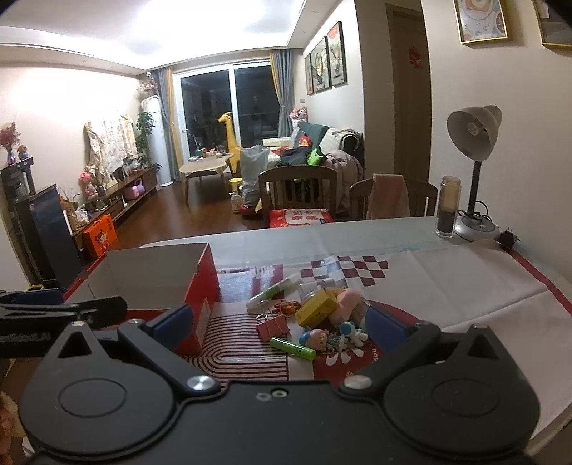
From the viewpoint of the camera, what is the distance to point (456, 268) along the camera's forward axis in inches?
21.46

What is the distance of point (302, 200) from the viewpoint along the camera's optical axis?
80.86 inches

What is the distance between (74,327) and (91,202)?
3.403m

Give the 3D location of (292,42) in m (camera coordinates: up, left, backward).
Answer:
(3.243, -0.185, -3.366)

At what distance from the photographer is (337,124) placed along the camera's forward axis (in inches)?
109.80

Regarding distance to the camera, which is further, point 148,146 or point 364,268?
point 148,146

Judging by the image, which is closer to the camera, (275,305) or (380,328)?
(380,328)

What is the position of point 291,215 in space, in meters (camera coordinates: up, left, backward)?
(0.151, -0.054, -1.375)

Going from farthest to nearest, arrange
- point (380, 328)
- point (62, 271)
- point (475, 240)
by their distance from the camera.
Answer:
1. point (62, 271)
2. point (475, 240)
3. point (380, 328)

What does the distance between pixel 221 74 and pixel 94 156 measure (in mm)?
2856

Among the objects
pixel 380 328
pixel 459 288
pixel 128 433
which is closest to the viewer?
pixel 128 433

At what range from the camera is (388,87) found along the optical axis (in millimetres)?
1864

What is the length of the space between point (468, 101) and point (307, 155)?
1515 mm

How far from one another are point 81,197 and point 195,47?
3041mm

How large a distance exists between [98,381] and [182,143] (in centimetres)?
538.8

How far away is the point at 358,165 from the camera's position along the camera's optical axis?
6.705 ft

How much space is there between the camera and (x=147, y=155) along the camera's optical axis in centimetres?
414.3

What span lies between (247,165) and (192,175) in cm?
105.9

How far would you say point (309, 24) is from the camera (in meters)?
2.563

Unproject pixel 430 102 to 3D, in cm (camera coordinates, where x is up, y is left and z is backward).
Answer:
(132.5, -139.7, -194.6)

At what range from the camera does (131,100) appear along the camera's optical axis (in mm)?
3582

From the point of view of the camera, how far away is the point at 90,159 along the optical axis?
265.6 centimetres

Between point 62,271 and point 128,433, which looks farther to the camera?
point 62,271
